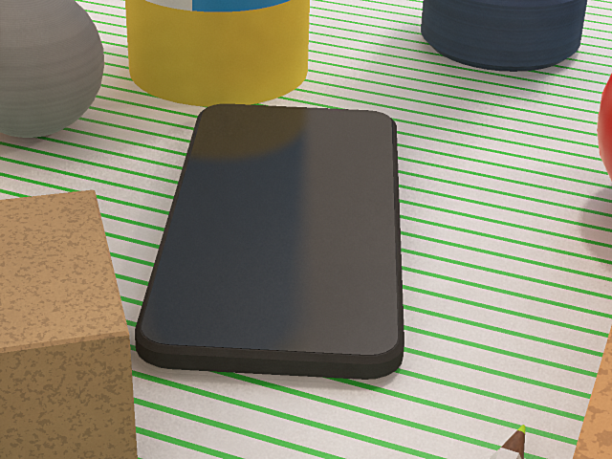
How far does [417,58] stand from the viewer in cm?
50.9

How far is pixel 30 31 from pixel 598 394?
266 millimetres

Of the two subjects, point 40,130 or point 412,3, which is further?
point 412,3

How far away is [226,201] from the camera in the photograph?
383 millimetres

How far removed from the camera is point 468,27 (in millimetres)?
492

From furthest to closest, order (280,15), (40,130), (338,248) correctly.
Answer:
1. (280,15)
2. (40,130)
3. (338,248)

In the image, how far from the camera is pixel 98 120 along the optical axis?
44.9cm

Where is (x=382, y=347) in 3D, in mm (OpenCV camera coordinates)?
(21, 32, 318)

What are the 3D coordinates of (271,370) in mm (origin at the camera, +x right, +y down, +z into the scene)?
(-10, 39, 317)

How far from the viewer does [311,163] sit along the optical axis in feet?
1.33

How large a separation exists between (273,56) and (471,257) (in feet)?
0.44

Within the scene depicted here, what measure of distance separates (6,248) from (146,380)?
0.05m

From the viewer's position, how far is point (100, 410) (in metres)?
0.28

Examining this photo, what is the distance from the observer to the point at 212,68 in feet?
1.49

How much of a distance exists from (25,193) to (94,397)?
14.5 centimetres

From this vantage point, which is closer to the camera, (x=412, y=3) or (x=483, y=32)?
(x=483, y=32)

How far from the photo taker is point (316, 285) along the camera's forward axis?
1.125 ft
